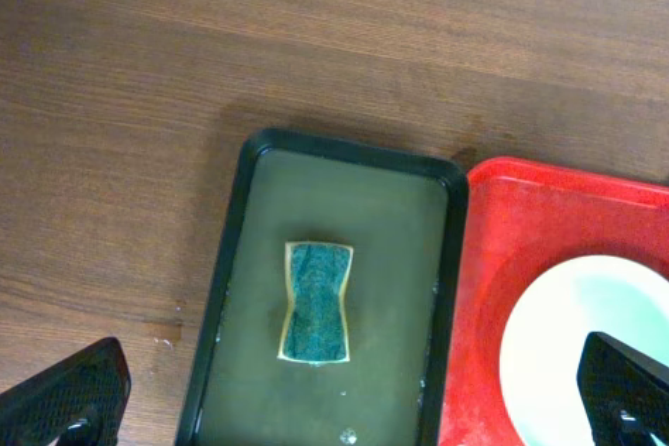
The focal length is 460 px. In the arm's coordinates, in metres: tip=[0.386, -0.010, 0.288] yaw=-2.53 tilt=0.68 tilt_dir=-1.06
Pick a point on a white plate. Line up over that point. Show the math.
White plate: pixel (599, 294)
Spot straight below the gripper: (326, 318)
Error right in the picture ≈ 0.240 m
Error up in the picture ≈ 0.021 m
Picture right, in the arm's axes = (cos(yaw), sin(yaw)) = (cos(-2.53), sin(-2.53)) = (-0.819, -0.574)
Picture up, in the arm's axes = (-sin(yaw), cos(yaw)) = (0.574, -0.819)
Move = error right * picture right + error up * picture up = 0.240 * (-0.819, -0.574) + 0.021 * (0.574, -0.819) = (-0.185, -0.155) m
New position = tip + move = (0.386, -0.010) + (-0.185, -0.155) = (0.201, -0.165) m
Distance to move = sqrt((-0.185)^2 + (-0.155)^2) = 0.241 m
Lined up already (within 0.02 m)? 0.241 >= 0.02, so no
